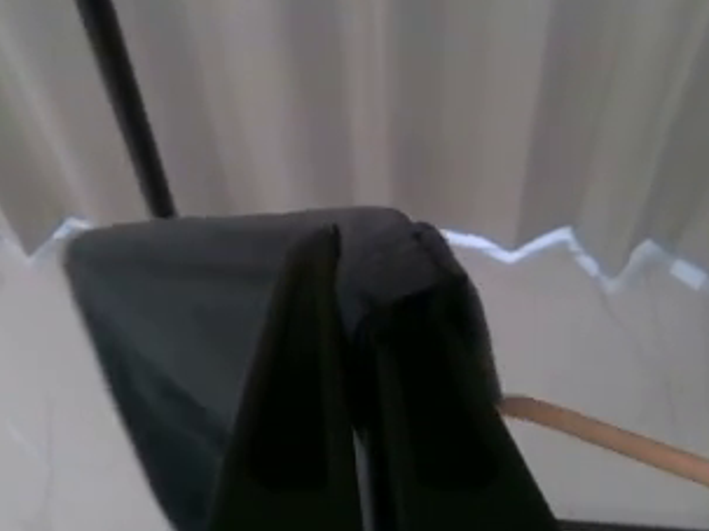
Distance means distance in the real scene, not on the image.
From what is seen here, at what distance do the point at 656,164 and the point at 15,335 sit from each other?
1.24 m

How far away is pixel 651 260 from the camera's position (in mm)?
1548

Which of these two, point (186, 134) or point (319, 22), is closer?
point (319, 22)

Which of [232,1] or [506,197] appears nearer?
[232,1]

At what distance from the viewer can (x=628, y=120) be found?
1283 mm

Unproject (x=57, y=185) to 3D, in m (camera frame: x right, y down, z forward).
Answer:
(-0.616, -0.164, 1.527)

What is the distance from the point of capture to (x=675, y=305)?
148.8cm

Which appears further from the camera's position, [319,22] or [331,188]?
[331,188]

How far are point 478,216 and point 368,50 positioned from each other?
1.482 ft

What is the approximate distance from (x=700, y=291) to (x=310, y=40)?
87.5 centimetres

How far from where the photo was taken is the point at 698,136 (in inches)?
50.84

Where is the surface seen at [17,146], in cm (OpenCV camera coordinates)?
(-65.7, -23.3, 142.8)

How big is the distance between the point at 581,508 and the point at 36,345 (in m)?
1.05

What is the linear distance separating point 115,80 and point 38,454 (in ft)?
3.48

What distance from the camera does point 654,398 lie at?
1.38m

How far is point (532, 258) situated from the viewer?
1.56m

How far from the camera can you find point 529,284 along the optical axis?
1.53 m

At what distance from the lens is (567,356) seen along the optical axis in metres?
1.43

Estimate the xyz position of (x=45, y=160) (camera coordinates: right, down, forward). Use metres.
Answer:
(-0.614, -0.209, 1.462)

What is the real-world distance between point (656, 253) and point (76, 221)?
3.863 feet

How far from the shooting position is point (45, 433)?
136.3 cm
